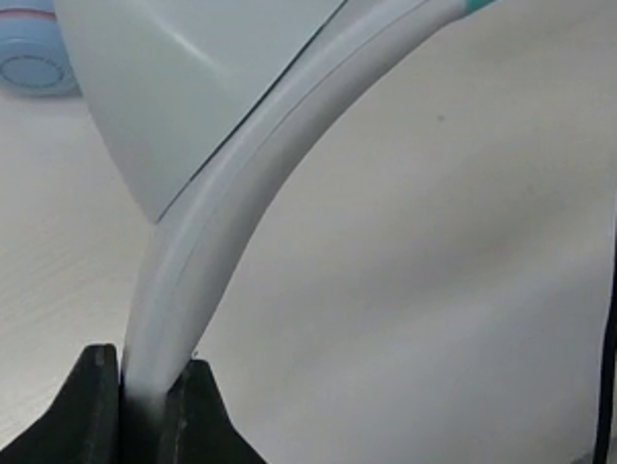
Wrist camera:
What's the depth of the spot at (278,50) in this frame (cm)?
Approx. 11.5 cm.

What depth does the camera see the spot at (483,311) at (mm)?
Approx. 452 mm.

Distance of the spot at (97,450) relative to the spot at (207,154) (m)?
Approx. 0.047 m.

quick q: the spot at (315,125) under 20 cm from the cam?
Yes.

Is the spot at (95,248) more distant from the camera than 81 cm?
No.

